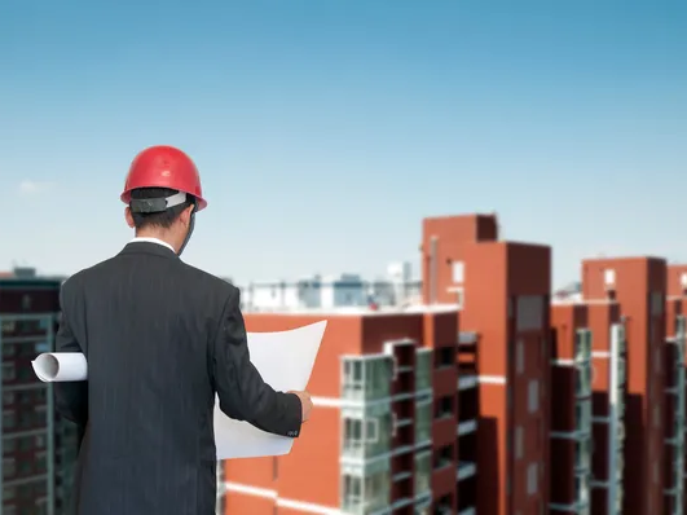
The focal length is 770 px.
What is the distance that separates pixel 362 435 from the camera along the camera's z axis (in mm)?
24471

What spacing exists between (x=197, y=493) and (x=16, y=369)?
5838 centimetres

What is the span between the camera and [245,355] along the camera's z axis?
9.08 feet

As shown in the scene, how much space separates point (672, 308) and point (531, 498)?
20.6 metres

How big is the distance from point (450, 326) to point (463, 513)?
8.39 metres

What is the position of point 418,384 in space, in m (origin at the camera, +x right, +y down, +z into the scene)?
(2.64, 4.48, 26.90)

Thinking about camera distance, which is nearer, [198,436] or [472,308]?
[198,436]

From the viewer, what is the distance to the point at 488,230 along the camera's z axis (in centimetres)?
3437

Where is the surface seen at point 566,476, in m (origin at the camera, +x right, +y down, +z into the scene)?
(10.81, 10.65, 37.23)

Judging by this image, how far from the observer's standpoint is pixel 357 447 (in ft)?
80.6

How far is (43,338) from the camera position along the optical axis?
57.8m

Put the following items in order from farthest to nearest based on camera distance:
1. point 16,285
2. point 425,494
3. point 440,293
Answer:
point 16,285
point 440,293
point 425,494

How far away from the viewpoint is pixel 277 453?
3.20m

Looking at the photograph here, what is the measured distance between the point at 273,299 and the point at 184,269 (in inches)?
2914

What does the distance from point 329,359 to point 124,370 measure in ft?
72.6

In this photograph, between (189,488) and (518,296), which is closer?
(189,488)

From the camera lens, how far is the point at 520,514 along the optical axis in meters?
32.8

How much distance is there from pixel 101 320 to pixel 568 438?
122 feet

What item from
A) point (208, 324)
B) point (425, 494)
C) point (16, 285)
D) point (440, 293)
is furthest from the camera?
point (16, 285)

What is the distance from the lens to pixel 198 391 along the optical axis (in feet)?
9.23

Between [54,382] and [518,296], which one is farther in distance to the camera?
[518,296]

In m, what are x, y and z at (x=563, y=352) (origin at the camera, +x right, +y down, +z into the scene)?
(10.57, 4.57, 36.86)

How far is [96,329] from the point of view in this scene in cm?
284
